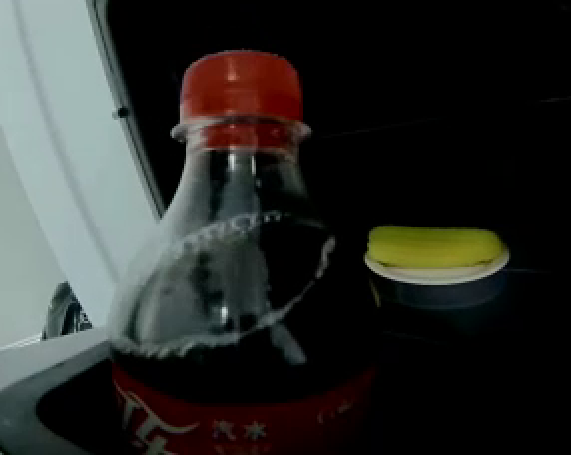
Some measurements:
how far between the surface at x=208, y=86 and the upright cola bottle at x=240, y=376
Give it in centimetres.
8.0 cm
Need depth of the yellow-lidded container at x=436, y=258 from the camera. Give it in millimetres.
334 mm
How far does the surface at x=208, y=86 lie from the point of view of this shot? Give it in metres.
0.082 m
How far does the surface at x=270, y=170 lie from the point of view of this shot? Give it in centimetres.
8.8 cm
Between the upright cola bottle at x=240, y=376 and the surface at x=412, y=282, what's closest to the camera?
The upright cola bottle at x=240, y=376
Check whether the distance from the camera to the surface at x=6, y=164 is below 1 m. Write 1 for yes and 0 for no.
1
